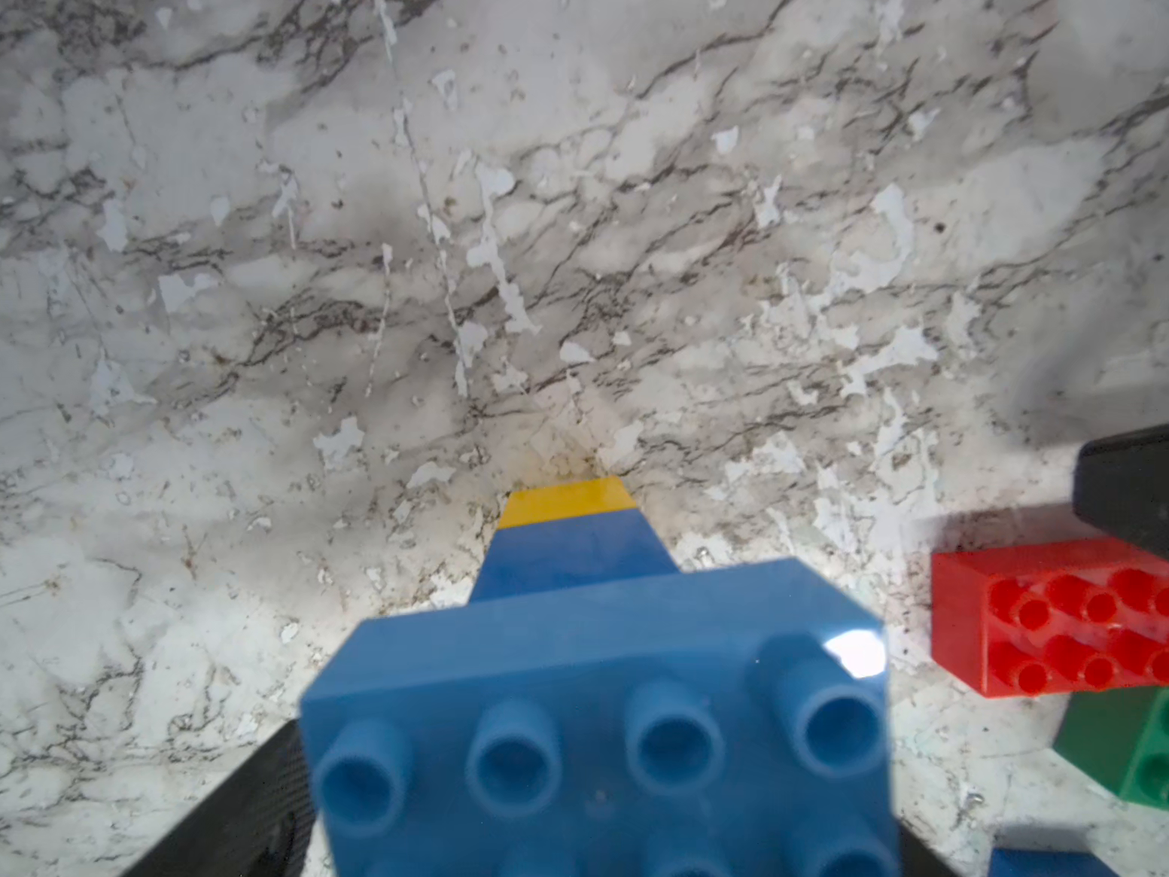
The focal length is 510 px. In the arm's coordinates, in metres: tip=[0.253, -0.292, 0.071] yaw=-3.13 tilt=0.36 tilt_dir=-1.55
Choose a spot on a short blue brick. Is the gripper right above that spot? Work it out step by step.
Short blue brick: at (1047, 865)
Going straight down, the gripper lands at: (534, 608)
Offset right in the image ≈ 0.156 m
Offset up in the image ≈ -0.074 m
Image right, in the arm's axes = (cos(yaw), sin(yaw)) = (cos(-3.13), sin(-3.13)) = (-1.000, -0.012)
Image up, in the arm's axes = (-sin(yaw), cos(yaw)) = (0.012, -1.000)
Move = offset right * image right + offset up * image up = 0.156 * (-1.000, -0.012) + (-0.074) * (0.012, -1.000) = (-0.157, 0.072) m
New position = tip + move = (0.253, -0.292) + (-0.157, 0.072) = (0.096, -0.220) m
Length of the move = sqrt((-0.157)^2 + 0.072^2) = 0.173 m
Lined up (within 0.02 m)? 0.173 >= 0.02, so no
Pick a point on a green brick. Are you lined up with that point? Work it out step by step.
Green brick: at (1122, 749)
Going straight down, the gripper lands at: (534, 608)
Offset right in the image ≈ 0.160 m
Offset up in the image ≈ -0.030 m
Image right, in the arm's axes = (cos(yaw), sin(yaw)) = (cos(-3.13), sin(-3.13)) = (-1.000, -0.012)
Image up, in the arm's axes = (-sin(yaw), cos(yaw)) = (0.012, -1.000)
Move = offset right * image right + offset up * image up = 0.160 * (-1.000, -0.012) + (-0.030) * (0.012, -1.000) = (-0.160, 0.028) m
New position = tip + move = (0.253, -0.292) + (-0.160, 0.028) = (0.093, -0.264) m
Length of the move = sqrt((-0.160)^2 + 0.028^2) = 0.162 m
Lined up (within 0.02 m)? 0.162 >= 0.02, so no
